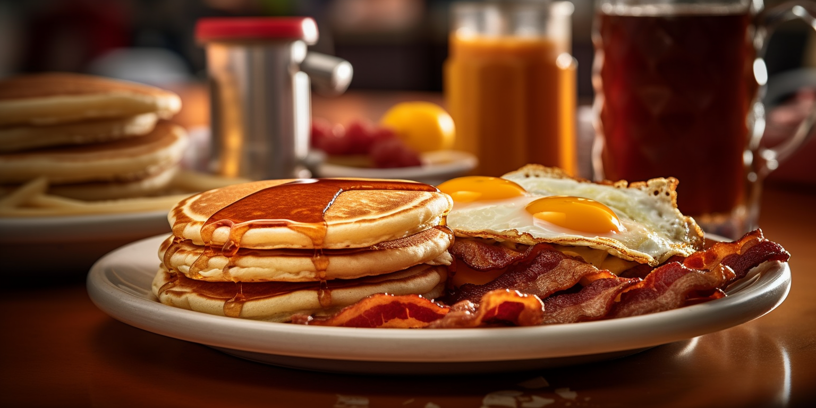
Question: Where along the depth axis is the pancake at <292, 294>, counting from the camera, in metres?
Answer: approximately 0.506m

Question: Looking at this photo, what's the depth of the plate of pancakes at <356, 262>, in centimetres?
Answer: approximately 50.9cm

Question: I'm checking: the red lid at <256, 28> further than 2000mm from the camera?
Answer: no

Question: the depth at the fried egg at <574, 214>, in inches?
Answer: approximately 22.4in

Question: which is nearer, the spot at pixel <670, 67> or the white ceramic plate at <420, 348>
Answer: the white ceramic plate at <420, 348>

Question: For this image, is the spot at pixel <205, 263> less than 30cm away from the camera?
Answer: no

